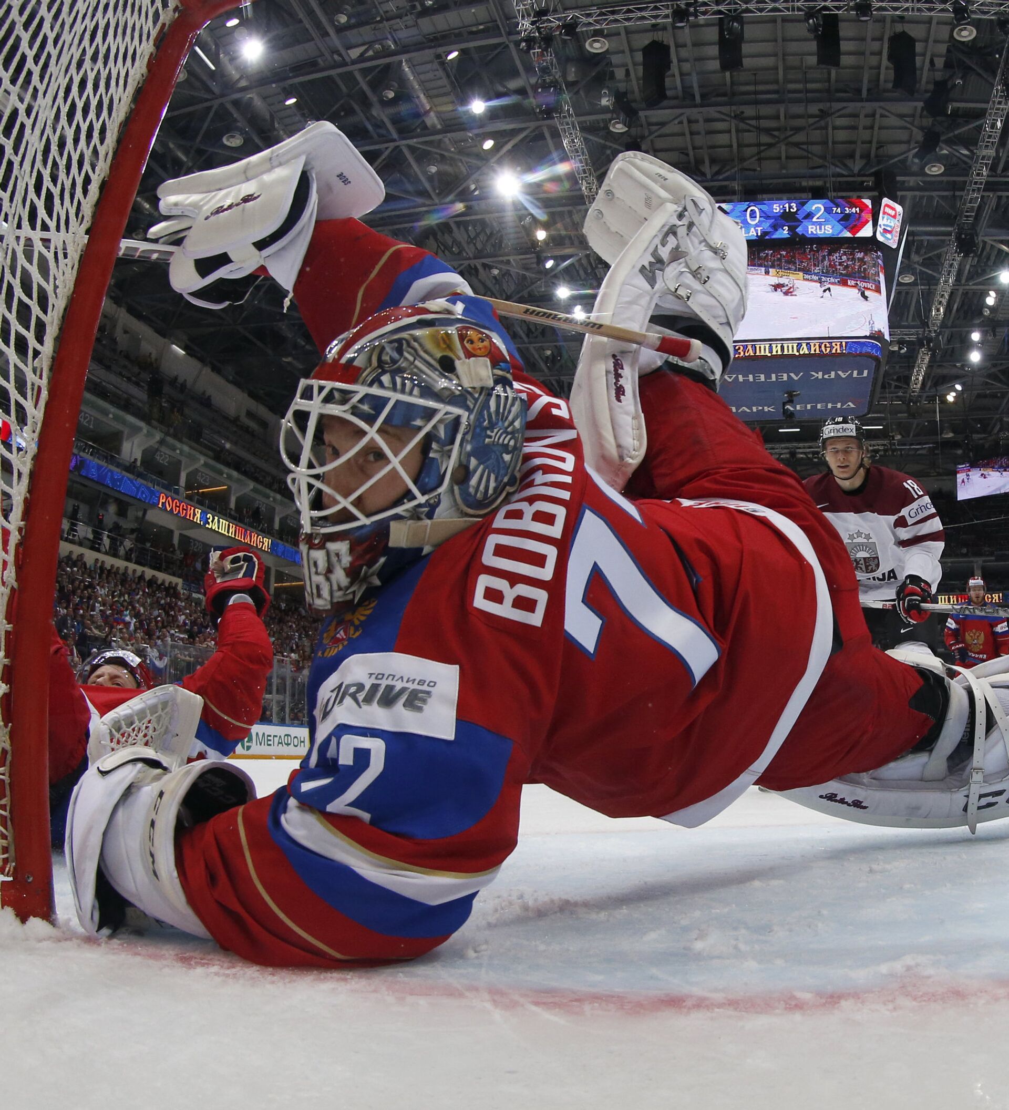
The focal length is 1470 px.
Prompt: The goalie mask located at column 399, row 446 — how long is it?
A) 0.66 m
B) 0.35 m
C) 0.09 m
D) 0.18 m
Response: B) 0.35 m

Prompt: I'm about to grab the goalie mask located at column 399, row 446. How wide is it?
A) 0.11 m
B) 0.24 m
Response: B) 0.24 m

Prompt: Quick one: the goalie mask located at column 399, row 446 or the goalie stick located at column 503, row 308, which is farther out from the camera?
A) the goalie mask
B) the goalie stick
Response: B) the goalie stick

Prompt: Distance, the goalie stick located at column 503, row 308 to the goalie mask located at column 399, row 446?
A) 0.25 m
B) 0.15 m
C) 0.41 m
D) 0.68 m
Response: C) 0.41 m

